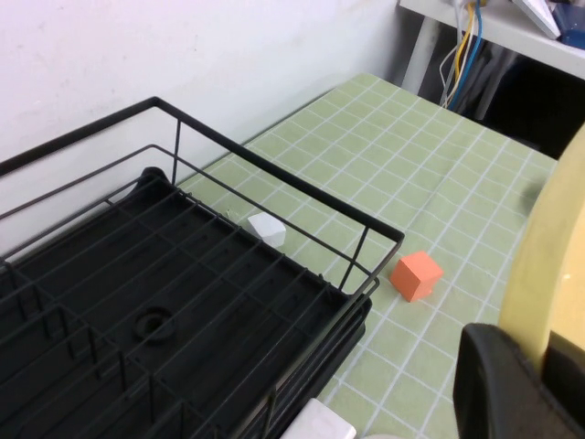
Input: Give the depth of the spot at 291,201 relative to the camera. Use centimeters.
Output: roughly 71.6 cm
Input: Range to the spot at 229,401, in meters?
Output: roughly 0.460 m
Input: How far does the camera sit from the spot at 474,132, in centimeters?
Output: roughly 91.3 cm
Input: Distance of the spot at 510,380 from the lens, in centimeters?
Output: roughly 8.7 cm
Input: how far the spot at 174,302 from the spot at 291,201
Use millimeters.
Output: roughly 243 mm
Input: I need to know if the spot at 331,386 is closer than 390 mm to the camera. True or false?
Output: false
